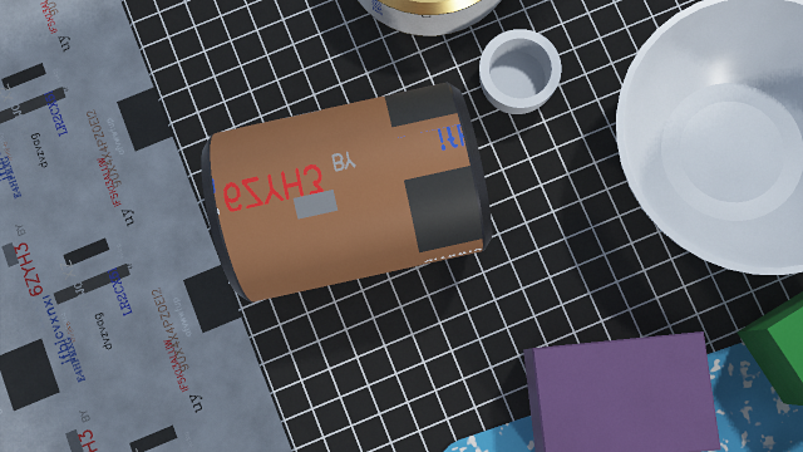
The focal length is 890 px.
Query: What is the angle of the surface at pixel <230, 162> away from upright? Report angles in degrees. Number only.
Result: 66
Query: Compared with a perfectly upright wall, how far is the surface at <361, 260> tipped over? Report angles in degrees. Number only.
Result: 28
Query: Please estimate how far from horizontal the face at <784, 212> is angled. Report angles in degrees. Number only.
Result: 37
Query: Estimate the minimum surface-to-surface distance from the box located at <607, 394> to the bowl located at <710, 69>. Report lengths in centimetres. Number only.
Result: 2.8
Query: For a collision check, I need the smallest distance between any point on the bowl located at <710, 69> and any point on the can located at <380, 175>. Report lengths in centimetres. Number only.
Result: 6.0
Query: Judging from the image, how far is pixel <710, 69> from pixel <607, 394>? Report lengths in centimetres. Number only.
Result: 16.1
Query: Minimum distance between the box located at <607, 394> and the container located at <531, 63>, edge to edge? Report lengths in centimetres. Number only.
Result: 10.8
